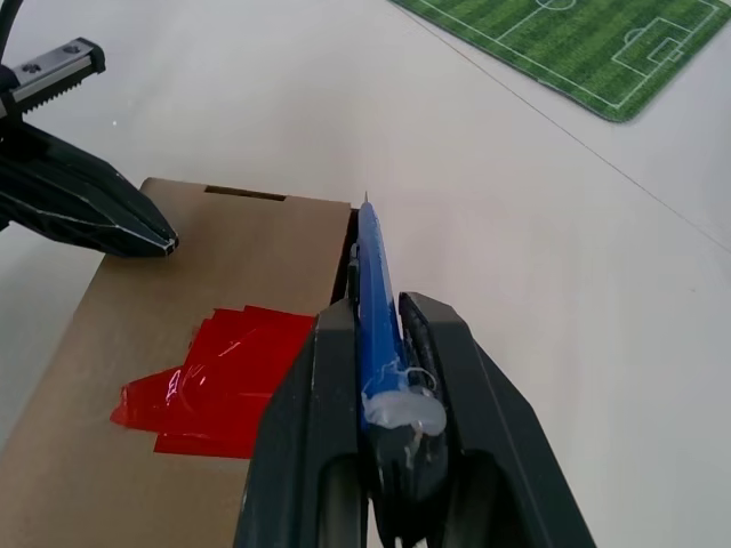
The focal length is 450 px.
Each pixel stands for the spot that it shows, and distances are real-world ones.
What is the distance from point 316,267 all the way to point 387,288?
0.08 m

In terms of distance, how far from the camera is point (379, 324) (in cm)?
7.5

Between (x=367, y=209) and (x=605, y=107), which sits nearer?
(x=367, y=209)

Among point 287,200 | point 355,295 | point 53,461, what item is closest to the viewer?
point 355,295

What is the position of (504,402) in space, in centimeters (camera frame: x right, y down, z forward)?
(2.1, 1.9, 6.5)

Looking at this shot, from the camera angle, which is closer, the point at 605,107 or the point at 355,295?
the point at 355,295

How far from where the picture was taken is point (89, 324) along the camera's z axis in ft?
0.50

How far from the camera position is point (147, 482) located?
12.5 centimetres

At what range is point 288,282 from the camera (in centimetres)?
16.3

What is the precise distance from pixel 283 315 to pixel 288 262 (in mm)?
23

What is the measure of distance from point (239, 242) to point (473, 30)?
0.28m

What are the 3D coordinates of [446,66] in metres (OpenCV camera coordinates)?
(0.063, -0.151, 0.327)

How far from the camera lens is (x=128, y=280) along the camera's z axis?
16.3 cm

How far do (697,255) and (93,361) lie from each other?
0.964 ft

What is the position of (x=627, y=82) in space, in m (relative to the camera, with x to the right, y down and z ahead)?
(0.193, -0.137, 0.321)

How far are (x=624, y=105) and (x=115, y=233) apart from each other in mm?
325

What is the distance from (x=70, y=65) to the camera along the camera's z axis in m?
0.18

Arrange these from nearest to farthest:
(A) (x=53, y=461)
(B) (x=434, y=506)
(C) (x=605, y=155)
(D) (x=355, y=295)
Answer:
(B) (x=434, y=506), (D) (x=355, y=295), (A) (x=53, y=461), (C) (x=605, y=155)

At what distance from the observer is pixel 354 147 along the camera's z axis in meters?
0.28

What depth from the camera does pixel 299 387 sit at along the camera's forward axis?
66mm

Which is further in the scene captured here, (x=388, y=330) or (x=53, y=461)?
(x=53, y=461)

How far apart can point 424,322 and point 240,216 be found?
0.12 meters

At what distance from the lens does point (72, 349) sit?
149 millimetres
